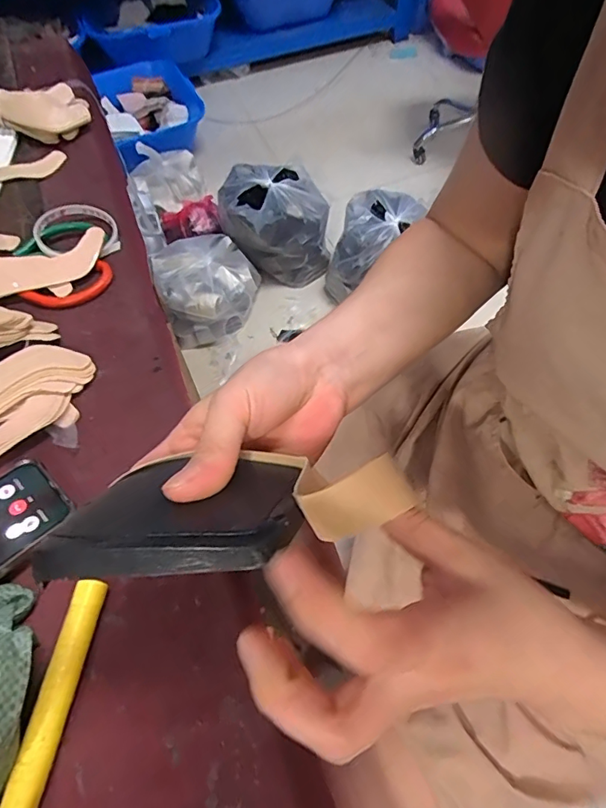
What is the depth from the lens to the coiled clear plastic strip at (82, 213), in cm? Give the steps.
Edges: (32, 231), (118, 232)
Physical size across the line of sight ≈ 9.5 cm
Apparent size = √((118 − 32)² + (232 − 231)²) = 86 px
Focal length ≈ 480 px
Distance = focal length × physical size ÷ apparent size = 480 × 9.5 ÷ 86 = 53.0 cm
